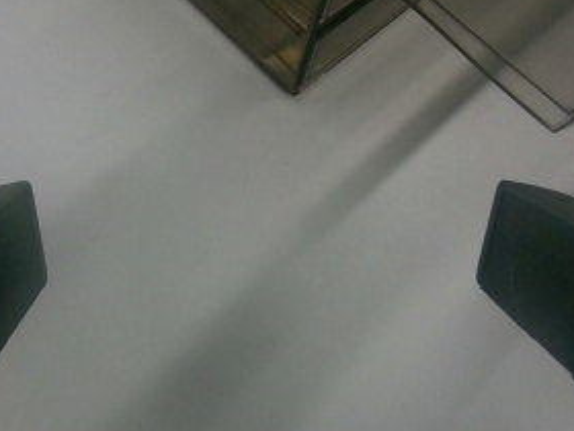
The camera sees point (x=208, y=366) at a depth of 14.7 cm.
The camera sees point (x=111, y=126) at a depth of 17.1 cm.
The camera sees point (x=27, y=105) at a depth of 16.8 cm.
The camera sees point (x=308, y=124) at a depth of 18.7 cm.
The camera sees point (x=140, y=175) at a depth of 16.6 cm.
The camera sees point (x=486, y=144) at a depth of 19.9 cm.
